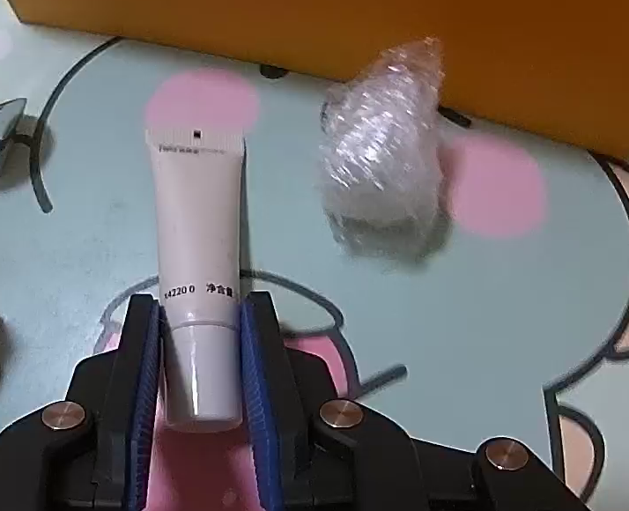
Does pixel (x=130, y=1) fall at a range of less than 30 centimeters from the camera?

Yes

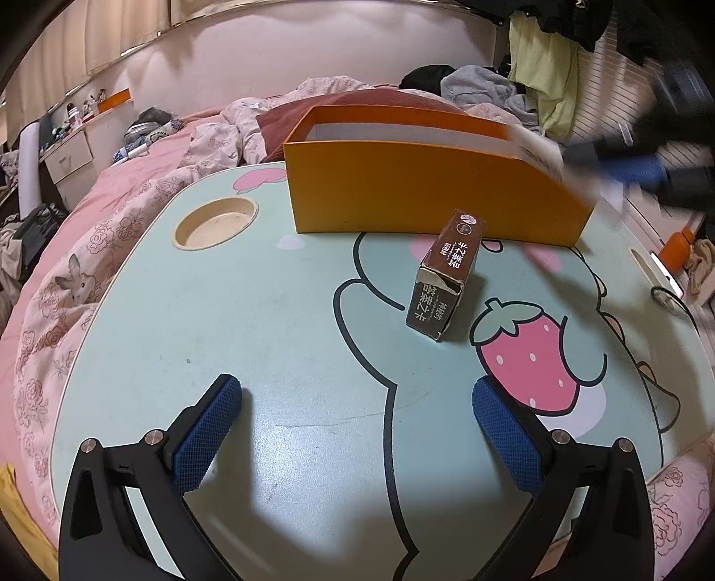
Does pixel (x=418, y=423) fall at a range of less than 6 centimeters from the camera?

No

